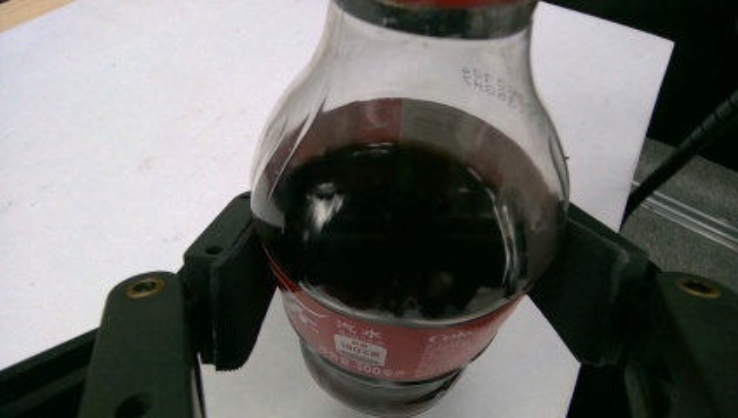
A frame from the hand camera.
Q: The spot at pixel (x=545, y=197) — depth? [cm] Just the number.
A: 7.5
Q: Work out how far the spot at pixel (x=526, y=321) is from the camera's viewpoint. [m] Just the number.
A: 0.200
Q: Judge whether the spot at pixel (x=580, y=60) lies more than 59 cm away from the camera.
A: No.
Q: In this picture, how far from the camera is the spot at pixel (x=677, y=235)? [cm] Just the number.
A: 98.1
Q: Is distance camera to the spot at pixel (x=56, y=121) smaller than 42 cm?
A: Yes.
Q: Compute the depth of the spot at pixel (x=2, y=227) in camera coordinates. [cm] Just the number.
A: 21.5
